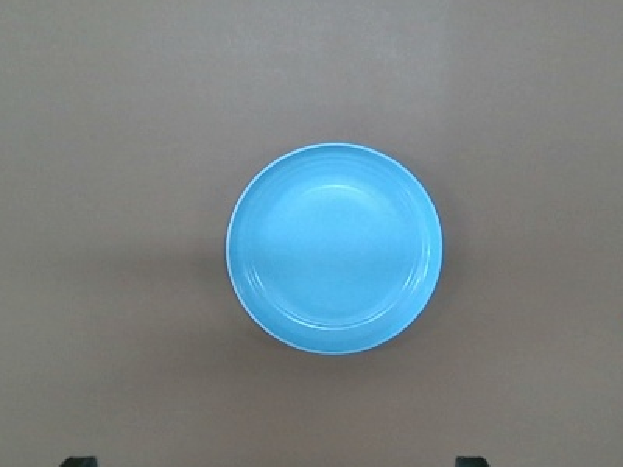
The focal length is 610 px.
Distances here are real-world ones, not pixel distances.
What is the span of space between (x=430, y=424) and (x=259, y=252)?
9.69 inches

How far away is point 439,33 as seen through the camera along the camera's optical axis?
0.542 meters

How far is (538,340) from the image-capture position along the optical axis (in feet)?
1.942

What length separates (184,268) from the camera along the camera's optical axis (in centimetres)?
57.4

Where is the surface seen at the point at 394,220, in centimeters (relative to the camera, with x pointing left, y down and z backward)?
(-7.7, -1.2, -56.3)

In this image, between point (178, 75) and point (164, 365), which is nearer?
point (178, 75)

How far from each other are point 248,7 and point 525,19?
24.9 centimetres

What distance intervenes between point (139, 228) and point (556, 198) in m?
0.395

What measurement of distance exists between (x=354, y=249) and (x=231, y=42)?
0.717 feet

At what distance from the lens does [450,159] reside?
56.1cm

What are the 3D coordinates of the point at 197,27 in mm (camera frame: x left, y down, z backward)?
(102, -183, -538)

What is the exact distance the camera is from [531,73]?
1.802 ft

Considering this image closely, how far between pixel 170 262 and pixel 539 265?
35.4 centimetres

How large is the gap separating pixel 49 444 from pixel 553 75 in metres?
0.604

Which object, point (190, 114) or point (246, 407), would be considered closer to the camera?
point (190, 114)

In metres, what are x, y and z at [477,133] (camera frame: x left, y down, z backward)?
(-0.153, -0.093, -0.558)

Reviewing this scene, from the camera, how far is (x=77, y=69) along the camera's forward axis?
21.38 inches

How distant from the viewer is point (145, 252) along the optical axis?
0.572 metres

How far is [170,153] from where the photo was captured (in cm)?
55.7

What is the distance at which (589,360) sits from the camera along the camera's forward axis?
596 mm

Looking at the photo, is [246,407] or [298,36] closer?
[298,36]
